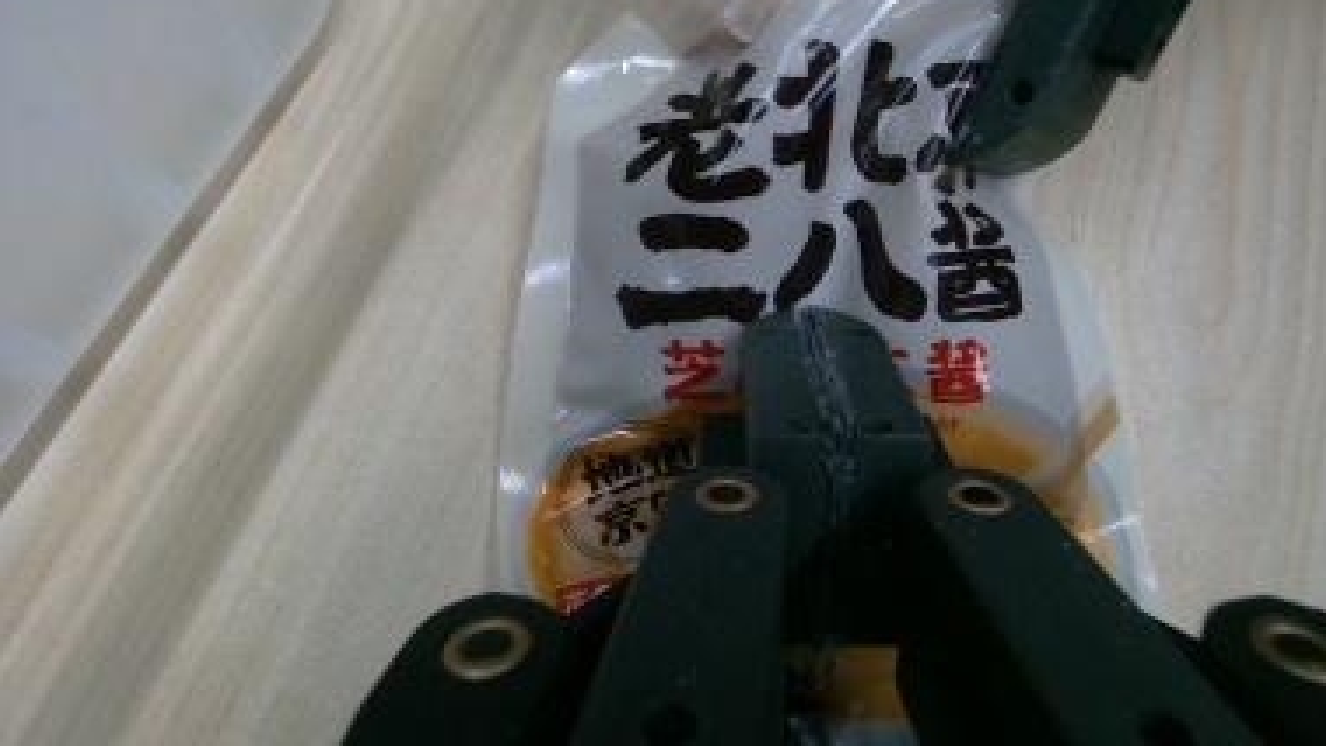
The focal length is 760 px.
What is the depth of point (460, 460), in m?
0.11
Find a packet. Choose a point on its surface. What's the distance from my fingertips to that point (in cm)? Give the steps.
Where the fingertips would meet: pixel (803, 376), depth ≈ 11.4 cm
Packet: pixel (757, 194), depth ≈ 9.5 cm
Ahead = object depth - fingertip depth = 9.5 - 11.4 = -1.9 cm
Right of the fingertips ≈ -0.7 cm
Down from the fingertips ≈ -2.4 cm
Distance = √(ahead² + right² + down²) = √((-1.9)² + (-0.7)² + (-2.4)²) = 3.1 cm
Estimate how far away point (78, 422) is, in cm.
10.6
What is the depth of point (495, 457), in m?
0.11
